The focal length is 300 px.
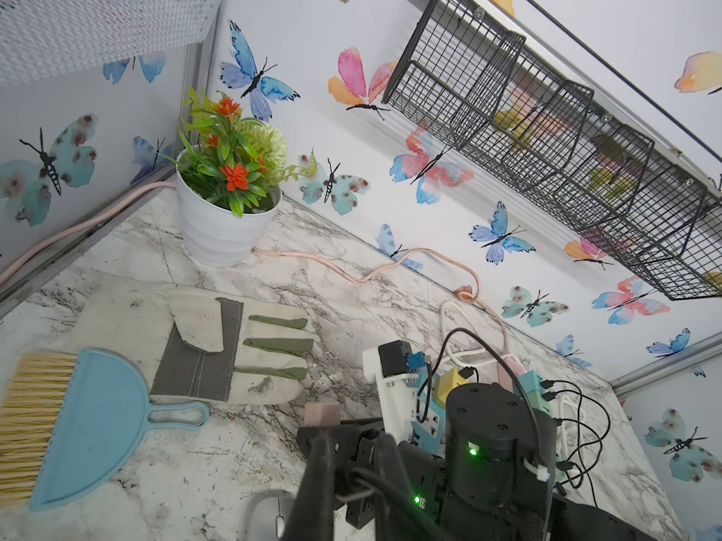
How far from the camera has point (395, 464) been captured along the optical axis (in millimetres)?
79

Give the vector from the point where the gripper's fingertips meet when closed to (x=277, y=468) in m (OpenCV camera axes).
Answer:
(-0.084, 0.145, 0.219)

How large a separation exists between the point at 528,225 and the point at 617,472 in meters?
0.478

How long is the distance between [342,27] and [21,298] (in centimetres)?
51.8

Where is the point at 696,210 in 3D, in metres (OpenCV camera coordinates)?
(0.558, -0.094, 0.537)

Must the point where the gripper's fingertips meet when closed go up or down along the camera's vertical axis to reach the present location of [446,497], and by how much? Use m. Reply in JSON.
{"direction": "down", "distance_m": 0.090}

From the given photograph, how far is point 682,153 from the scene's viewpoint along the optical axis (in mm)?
497

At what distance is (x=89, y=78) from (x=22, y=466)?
1.216ft

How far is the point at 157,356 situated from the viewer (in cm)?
31.3

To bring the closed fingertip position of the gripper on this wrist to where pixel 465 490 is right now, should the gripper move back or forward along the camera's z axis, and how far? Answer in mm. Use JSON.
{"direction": "forward", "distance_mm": 98}

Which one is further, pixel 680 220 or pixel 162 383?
pixel 680 220

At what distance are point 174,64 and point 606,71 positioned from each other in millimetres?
633

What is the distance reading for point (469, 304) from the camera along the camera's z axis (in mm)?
711

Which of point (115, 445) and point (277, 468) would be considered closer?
point (115, 445)

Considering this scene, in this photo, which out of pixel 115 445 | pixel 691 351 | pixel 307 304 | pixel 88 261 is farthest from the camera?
pixel 691 351

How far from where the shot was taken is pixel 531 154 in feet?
1.607

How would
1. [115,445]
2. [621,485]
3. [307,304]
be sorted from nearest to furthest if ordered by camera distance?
1. [115,445]
2. [307,304]
3. [621,485]

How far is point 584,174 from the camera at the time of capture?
1.771 feet

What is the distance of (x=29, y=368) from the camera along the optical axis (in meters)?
0.249

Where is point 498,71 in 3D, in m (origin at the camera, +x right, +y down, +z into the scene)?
(0.197, -0.269, 0.454)

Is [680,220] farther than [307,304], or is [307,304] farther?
[680,220]

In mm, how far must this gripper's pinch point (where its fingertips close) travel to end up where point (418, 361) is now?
216

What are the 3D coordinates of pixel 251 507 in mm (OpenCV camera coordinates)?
(-106, 213, 282)

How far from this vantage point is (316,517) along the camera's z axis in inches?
2.35

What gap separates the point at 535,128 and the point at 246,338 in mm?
527

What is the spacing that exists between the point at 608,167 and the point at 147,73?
2.359 feet

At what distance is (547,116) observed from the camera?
0.488 m
